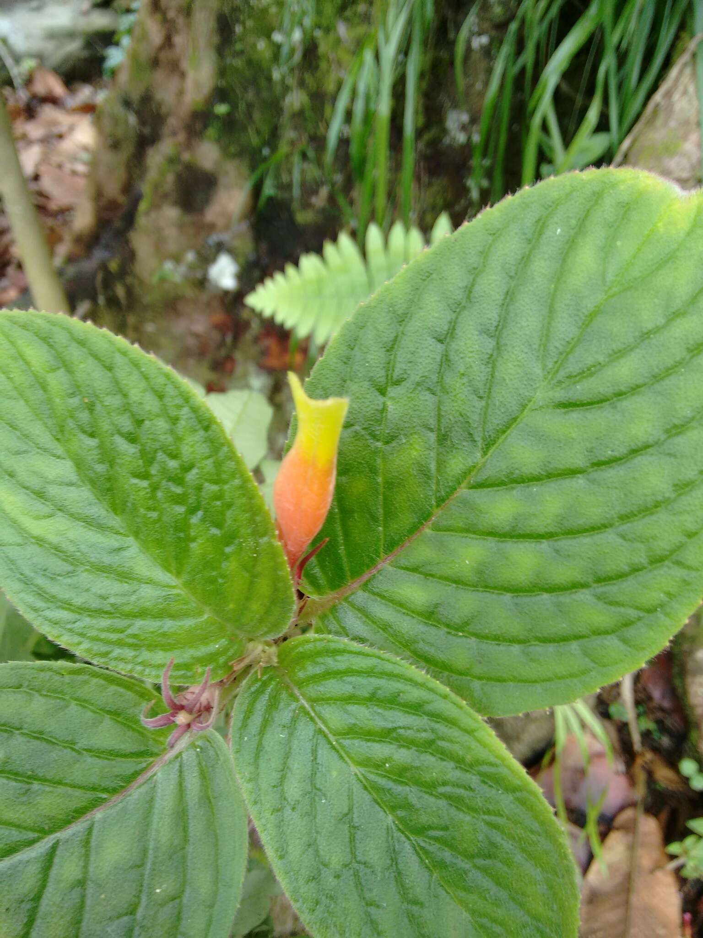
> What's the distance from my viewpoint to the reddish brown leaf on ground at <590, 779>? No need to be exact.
The reddish brown leaf on ground at <590, 779> appears at a camera distance of 0.21 m.
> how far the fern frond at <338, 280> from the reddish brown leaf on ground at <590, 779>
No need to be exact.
In the real scene, the fern frond at <338, 280> and the reddish brown leaf on ground at <590, 779> are separated by 0.16 m, point to point.
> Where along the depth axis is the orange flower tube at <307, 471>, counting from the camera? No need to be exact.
The image puts the orange flower tube at <307, 471> at a depth of 0.10 m.
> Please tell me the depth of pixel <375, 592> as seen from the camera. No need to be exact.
The z-distance from the camera to pixel <375, 592> is 0.12 m.
